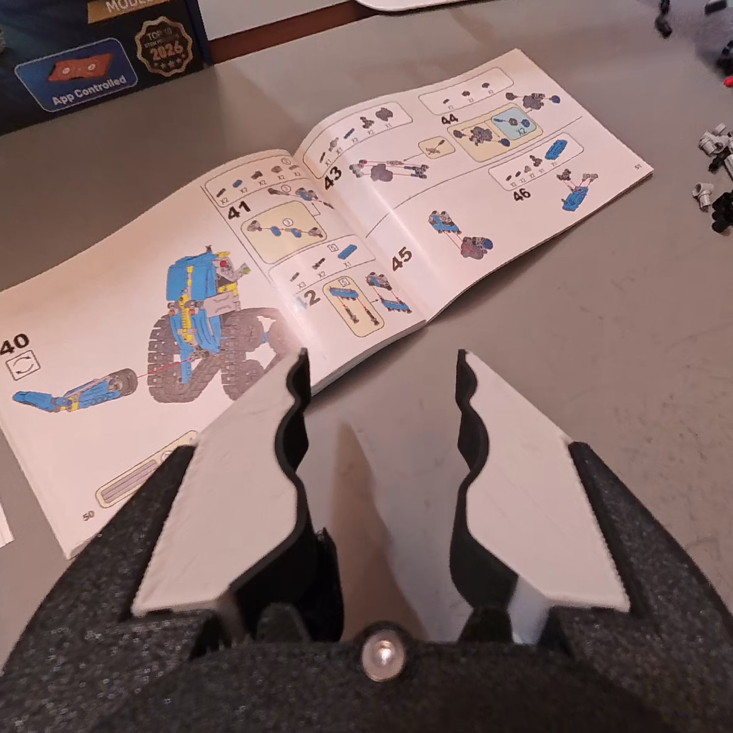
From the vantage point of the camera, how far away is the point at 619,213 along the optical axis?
0.240 meters

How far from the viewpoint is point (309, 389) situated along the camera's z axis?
0.132 meters

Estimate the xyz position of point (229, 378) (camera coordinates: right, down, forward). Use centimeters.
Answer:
(-6.1, 0.7, 18.9)

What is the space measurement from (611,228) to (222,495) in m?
0.256

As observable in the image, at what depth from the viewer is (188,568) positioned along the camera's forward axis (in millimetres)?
65

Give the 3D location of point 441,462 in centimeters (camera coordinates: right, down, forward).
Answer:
(3.5, 4.6, 18.5)

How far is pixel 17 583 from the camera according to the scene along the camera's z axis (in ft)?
0.540

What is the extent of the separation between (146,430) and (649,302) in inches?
10.39

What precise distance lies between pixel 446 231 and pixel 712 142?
197 mm

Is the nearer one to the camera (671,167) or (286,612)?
(286,612)

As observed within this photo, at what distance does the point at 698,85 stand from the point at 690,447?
0.857ft

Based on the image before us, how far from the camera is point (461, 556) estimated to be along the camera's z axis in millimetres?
73

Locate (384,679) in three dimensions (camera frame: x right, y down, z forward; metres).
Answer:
(0.003, 0.040, 0.049)

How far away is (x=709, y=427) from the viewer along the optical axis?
0.193m

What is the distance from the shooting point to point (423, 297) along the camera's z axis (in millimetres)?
210

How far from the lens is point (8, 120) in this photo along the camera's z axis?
0.240 m

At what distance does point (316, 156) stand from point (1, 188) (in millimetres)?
166

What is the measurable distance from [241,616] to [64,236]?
0.234m

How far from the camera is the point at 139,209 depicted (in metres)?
0.231
